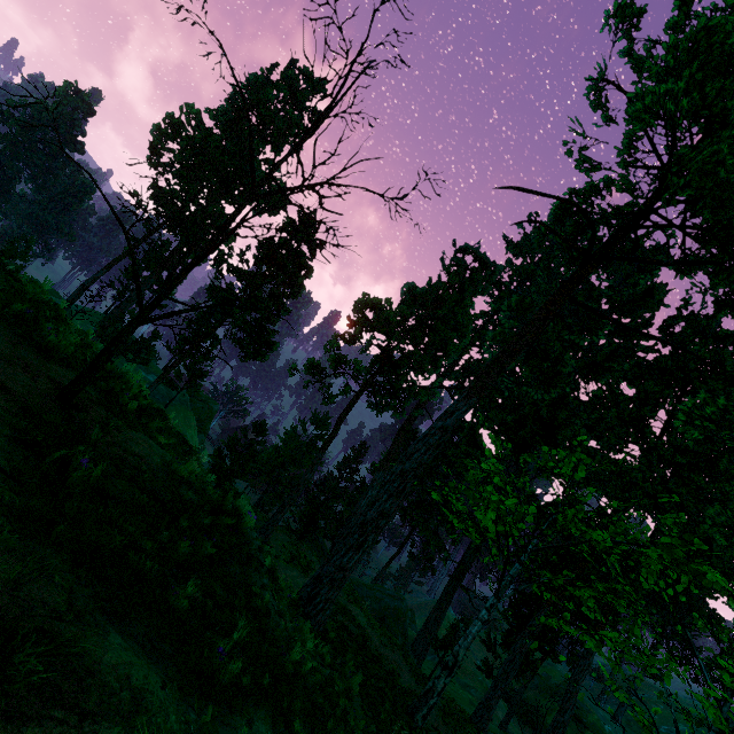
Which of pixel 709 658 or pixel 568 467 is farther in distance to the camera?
pixel 709 658

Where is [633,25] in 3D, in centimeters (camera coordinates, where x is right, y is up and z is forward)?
(1051, 1344, 1446)

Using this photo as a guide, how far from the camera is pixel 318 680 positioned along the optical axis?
5.74 metres

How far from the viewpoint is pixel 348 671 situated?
9.93 metres

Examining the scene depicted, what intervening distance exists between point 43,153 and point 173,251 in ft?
206

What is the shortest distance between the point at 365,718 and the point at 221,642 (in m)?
9.06

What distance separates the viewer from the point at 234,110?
135 feet

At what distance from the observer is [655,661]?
13.3m

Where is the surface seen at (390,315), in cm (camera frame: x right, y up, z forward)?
(142, 308, 2212)

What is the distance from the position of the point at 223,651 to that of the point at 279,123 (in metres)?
50.4

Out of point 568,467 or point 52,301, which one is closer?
point 52,301

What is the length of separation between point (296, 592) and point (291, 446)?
35429 millimetres

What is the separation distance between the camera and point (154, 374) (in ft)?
166

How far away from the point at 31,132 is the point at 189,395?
66473 millimetres

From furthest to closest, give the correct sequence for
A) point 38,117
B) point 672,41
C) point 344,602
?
point 38,117 → point 344,602 → point 672,41

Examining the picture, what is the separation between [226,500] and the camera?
6.21 metres

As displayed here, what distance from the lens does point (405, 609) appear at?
31.0 meters

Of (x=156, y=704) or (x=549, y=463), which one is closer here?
(x=156, y=704)

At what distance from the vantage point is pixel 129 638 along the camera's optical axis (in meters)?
2.61

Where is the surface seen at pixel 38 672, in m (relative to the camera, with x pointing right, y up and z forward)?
(-1.57, -1.46, 1.75)

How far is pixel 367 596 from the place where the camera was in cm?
3066

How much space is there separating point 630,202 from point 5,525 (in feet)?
75.1

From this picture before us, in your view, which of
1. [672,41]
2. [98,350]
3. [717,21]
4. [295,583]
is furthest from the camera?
[295,583]
